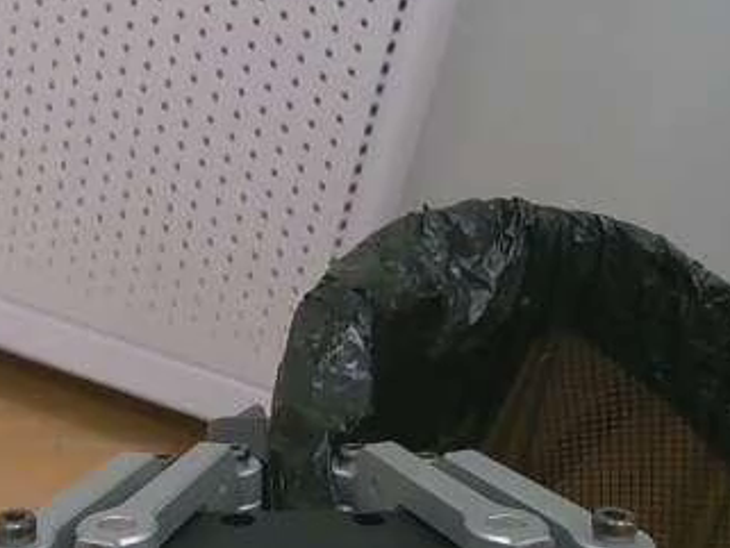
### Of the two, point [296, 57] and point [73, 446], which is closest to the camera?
Point [296, 57].

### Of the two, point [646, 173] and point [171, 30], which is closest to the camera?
Point [171, 30].

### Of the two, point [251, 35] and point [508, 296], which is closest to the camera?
Point [508, 296].

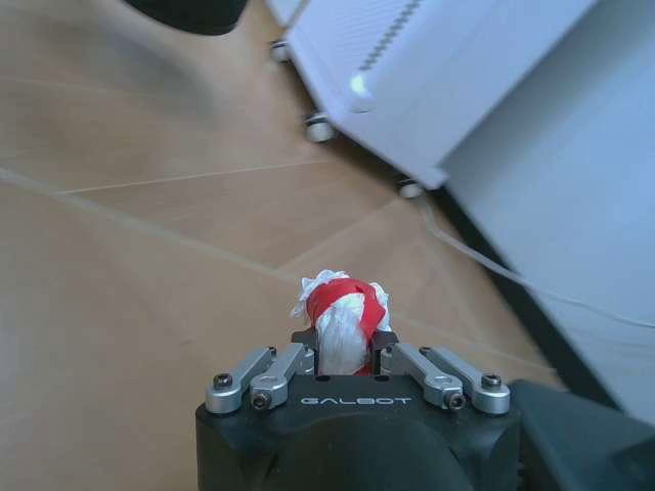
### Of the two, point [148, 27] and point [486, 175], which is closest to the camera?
Point [148, 27].

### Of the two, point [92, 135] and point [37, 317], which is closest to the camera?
Point [37, 317].

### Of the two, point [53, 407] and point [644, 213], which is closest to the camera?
Point [53, 407].

